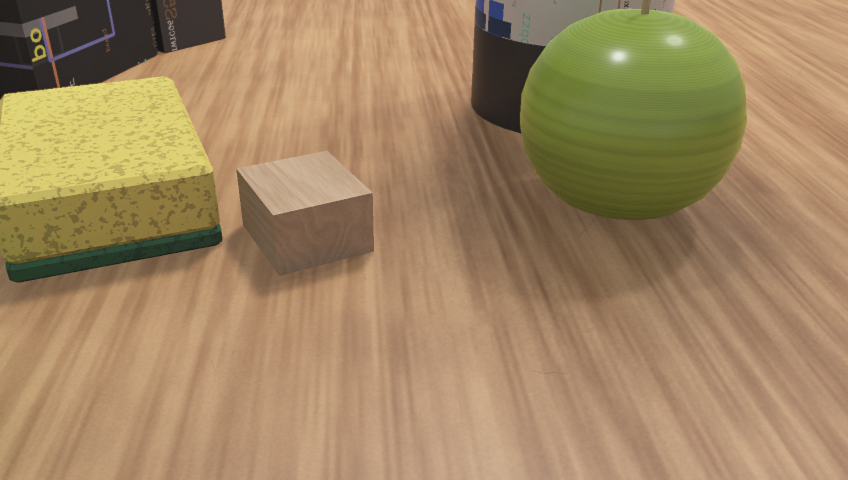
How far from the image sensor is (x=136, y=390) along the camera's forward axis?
19.4cm

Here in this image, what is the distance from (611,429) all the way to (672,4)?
0.215 meters

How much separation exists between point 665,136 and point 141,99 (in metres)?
0.191

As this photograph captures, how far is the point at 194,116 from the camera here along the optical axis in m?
0.356

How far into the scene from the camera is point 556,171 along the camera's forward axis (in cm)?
25.3

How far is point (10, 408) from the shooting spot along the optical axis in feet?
0.615

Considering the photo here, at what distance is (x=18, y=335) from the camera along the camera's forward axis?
0.212 metres

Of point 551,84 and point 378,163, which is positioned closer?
point 551,84

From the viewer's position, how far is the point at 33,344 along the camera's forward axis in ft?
0.686

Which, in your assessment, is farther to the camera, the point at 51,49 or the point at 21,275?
the point at 51,49

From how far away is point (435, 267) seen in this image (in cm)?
24.5

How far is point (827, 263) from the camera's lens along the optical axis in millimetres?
250

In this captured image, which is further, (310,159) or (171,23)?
(171,23)

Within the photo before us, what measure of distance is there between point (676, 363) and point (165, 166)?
0.530 ft

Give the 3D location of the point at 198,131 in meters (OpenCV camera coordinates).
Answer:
(-0.099, -0.048, 0.341)

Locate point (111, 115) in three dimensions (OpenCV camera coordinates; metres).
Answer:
(-0.112, -0.045, 0.279)

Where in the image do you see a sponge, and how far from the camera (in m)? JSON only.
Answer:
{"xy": [101, 178], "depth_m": 0.234}

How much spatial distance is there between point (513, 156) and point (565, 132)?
0.259 ft
